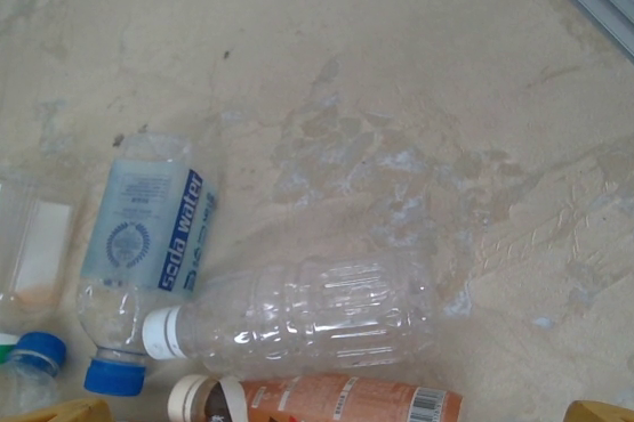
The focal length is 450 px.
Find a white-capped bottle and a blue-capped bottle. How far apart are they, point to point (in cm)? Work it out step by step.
White-capped bottle: pixel (311, 316), depth ≈ 22.1 cm
Blue-capped bottle: pixel (146, 248), depth ≈ 26.0 cm
Gap across the image ≈ 10.3 cm
Depth gap = 26.0 - 22.1 = 3.9 cm
Distance = √(gap across the image² + depth gap²) = √(10.3² + 3.9²) = 11.0 cm
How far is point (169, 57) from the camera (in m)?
0.366
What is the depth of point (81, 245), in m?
0.336
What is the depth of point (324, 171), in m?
0.307
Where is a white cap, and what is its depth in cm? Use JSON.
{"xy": [182, 396], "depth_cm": 25.6}
